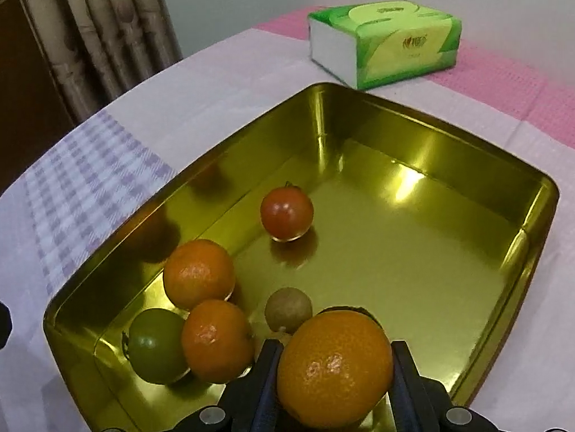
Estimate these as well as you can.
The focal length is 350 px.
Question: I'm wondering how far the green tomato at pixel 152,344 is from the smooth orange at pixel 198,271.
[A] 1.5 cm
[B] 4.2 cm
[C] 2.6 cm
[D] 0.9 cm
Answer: [B]

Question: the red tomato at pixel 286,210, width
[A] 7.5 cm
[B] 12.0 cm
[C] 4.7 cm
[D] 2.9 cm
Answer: [D]

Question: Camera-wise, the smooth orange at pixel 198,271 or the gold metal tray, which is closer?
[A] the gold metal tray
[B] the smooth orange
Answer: [B]

